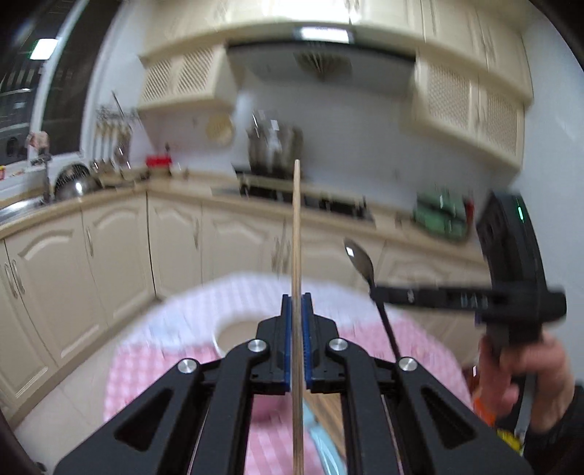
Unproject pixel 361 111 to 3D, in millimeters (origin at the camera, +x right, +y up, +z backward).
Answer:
(421, 826, -1181)

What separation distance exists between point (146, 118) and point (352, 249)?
1.963 m

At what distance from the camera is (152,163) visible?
139.9cm

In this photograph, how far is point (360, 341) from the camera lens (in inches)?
14.36

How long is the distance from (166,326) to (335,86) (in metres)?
1.502

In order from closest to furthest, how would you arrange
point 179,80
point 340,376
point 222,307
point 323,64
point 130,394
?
point 340,376 < point 130,394 < point 222,307 < point 323,64 < point 179,80

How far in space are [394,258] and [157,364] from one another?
0.859 meters

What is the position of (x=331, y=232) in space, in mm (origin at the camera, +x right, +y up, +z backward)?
(148, 49, -875)

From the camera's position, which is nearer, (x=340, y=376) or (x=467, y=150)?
(x=340, y=376)

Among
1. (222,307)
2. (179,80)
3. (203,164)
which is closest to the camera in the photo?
(222,307)

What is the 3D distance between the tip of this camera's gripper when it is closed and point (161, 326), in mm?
300

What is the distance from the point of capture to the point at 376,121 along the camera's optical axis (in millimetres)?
1179

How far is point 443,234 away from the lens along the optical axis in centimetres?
88.2

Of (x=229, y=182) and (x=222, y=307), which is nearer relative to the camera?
(x=222, y=307)

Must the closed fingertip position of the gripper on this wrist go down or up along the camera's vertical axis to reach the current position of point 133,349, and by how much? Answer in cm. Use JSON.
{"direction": "down", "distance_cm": 12.2}

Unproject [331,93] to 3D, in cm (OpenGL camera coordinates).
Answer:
(23.7, 96.2, -118.3)

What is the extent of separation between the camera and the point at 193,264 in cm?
109.9

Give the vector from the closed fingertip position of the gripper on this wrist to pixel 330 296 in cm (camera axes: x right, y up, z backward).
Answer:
(8.0, -8.1, -36.0)

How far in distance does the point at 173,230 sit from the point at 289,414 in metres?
1.089

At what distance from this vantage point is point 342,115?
3.997 ft

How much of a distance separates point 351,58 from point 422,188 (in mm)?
893

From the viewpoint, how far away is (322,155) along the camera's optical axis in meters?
1.335

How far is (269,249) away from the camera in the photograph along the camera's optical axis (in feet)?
3.157

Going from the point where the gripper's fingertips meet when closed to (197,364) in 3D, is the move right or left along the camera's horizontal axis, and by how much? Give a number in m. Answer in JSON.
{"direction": "left", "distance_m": 0.034}

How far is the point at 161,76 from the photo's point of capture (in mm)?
1058

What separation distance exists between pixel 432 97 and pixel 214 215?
1.235 metres

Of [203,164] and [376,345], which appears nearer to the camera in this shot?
[376,345]
